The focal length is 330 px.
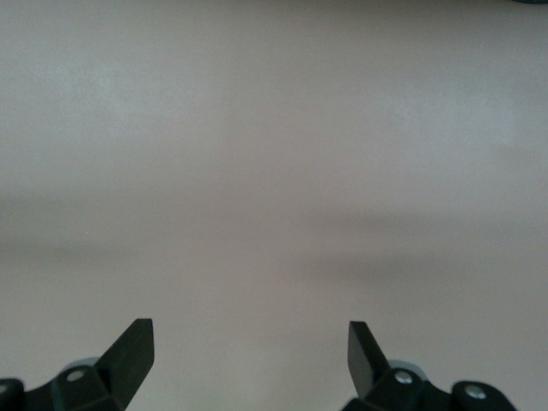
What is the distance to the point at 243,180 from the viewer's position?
55.2cm

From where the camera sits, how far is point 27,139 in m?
0.524

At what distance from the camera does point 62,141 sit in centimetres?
52.7

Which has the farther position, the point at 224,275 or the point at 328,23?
the point at 224,275

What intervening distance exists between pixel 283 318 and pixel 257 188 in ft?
0.798

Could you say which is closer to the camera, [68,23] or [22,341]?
[68,23]

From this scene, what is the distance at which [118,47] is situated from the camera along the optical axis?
50.6 centimetres

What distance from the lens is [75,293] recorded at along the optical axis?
1.886ft

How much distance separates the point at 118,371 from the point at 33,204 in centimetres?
54.9

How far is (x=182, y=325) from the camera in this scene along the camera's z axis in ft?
1.952

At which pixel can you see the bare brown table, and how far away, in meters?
[274,154], 0.547 meters

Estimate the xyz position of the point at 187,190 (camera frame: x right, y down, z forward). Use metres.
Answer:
(-0.143, -0.024, 0.551)

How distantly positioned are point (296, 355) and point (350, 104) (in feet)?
1.506

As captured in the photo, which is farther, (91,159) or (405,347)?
(405,347)

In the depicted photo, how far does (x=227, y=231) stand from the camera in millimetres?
567

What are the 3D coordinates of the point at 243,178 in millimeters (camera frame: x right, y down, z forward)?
(-50, -45, 552)

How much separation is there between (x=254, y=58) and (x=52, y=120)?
0.332m

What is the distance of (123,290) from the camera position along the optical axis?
22.74 inches
